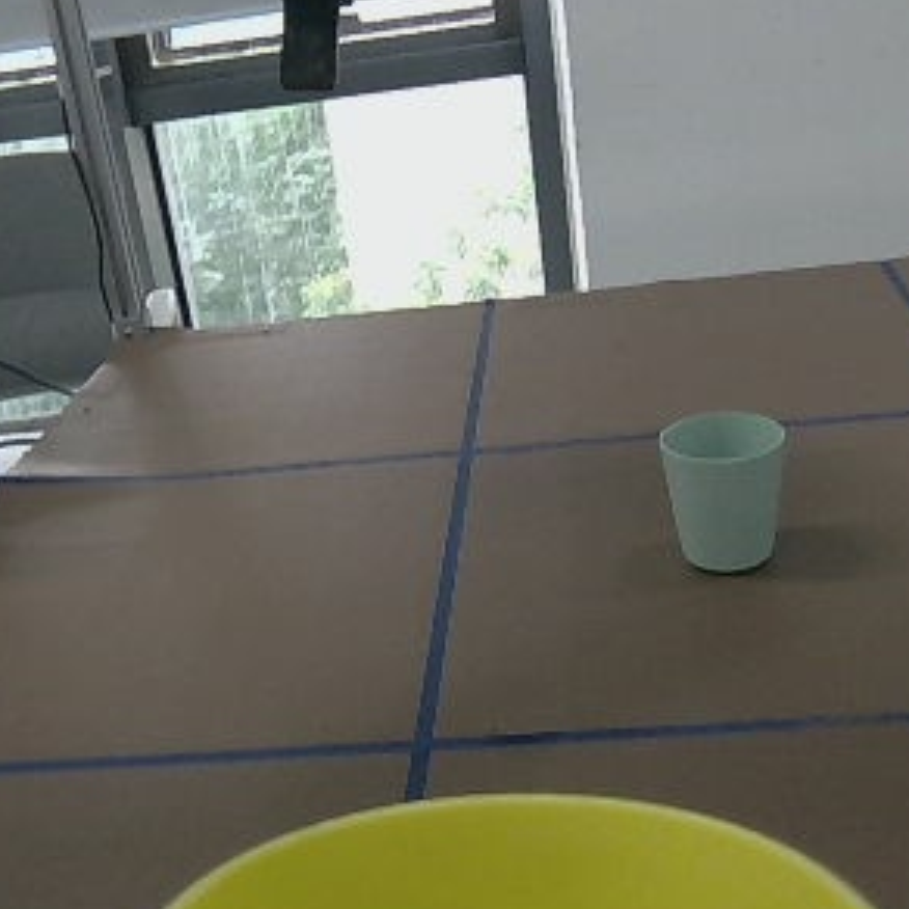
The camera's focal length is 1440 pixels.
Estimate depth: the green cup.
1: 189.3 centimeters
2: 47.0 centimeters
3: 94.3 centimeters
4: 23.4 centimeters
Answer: 3: 94.3 centimeters
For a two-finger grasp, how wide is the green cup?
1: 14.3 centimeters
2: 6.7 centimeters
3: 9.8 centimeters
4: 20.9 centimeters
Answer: 2: 6.7 centimeters
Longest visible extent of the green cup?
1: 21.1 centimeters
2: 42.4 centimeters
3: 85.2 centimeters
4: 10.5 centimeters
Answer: 4: 10.5 centimeters
